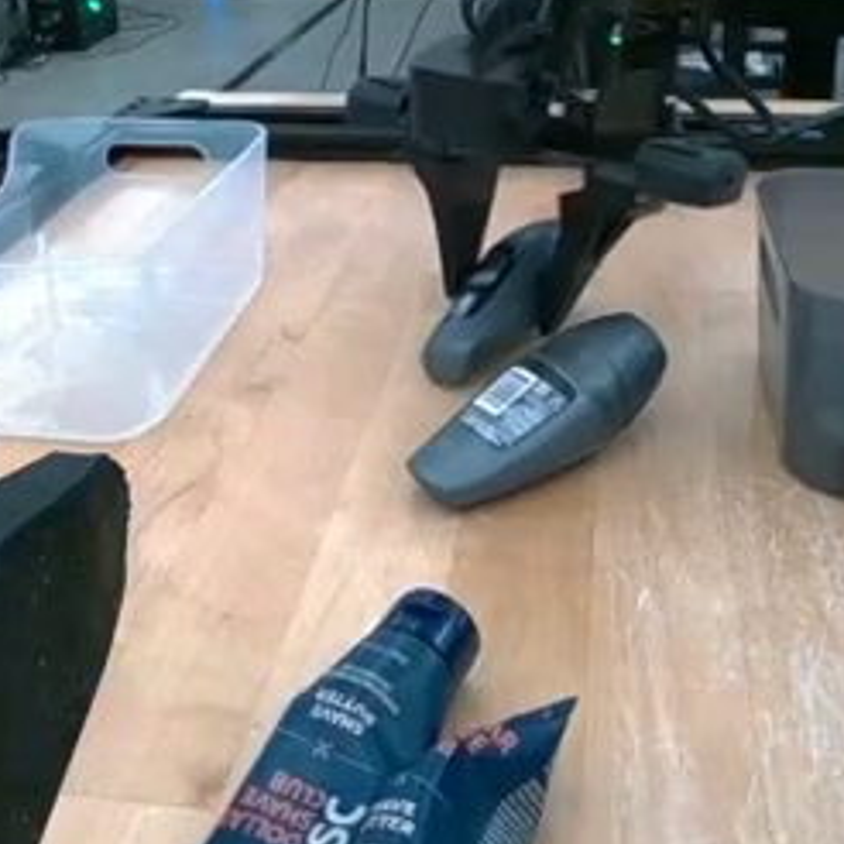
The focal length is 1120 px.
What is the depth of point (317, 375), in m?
0.50
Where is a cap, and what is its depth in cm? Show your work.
Position in the image: (427, 615)
Opposite edges: (399, 601), (476, 654)
Size in pixels = sqrt((476 - 399)^2 + (654 - 601)^2) = 93 px
Real size ≈ 2.6 cm
Depth = focal length * real size / size in pixels = 1120 * 2.6 / 93 = 31.3 cm
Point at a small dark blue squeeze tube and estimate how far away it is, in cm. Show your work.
Position in the image: (365, 718)
Opposite edges: (282, 715), (382, 789)
Size in pixels = sqrt((382 - 282)^2 + (789 - 715)^2) = 124 px
Real size ≈ 3.3 cm
Depth = focal length * real size / size in pixels = 1120 * 3.3 / 124 = 29.8 cm
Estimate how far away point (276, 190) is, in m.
0.74
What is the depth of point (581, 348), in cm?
43.0
